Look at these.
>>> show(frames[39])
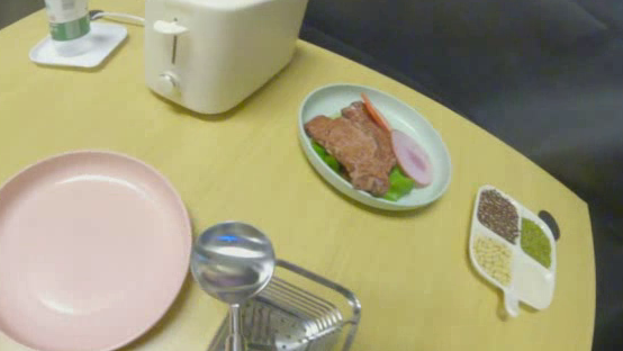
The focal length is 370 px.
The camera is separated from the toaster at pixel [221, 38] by 33.4cm.
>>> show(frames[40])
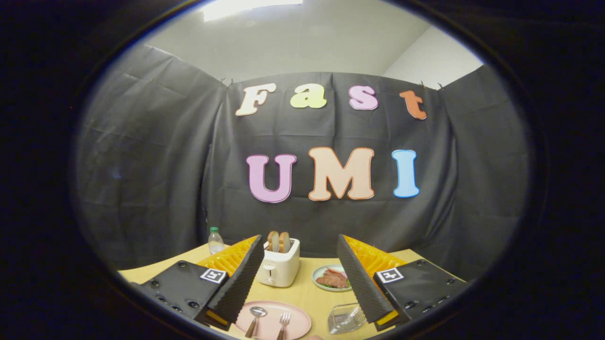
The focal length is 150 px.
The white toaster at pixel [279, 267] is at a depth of 39.4cm.
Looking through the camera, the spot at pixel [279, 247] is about 48.5cm away.
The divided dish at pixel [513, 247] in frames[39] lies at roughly 40.3cm from the camera.
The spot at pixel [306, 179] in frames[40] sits 81.1cm from the camera.
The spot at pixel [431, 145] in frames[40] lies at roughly 72.7cm from the camera.
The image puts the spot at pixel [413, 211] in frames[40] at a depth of 70.3cm.
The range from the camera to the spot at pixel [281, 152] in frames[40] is 84.8cm.
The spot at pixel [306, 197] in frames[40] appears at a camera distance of 80.0cm.
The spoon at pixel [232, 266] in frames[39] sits 18.6cm from the camera.
